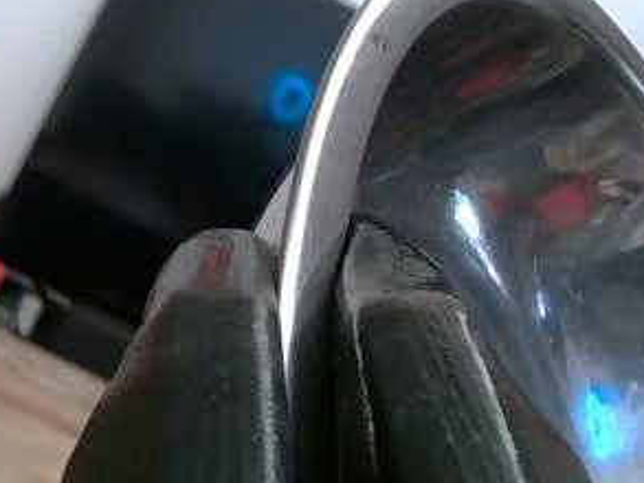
The bowl at (x=570, y=334) lies at roughly 9 in from the camera.
Looking through the camera, the spot at pixel (x=442, y=108) is about 7 in away.
The distance from the camera to the spot at pixel (x=495, y=95) is 7 in.
Of the pair the spot at pixel (x=412, y=288) and the spot at pixel (x=583, y=308), the one farther out is the spot at pixel (x=583, y=308).
The vector from the spot at pixel (x=412, y=288) to the bowl at (x=570, y=334) has a length of 6 in.
The depth at the spot at pixel (x=414, y=361) is 3 in.
From where the picture was taken, the spot at pixel (x=594, y=396) is about 9 in away.
From the viewpoint of this photo, the spot at pixel (x=559, y=352) is 9 in away.
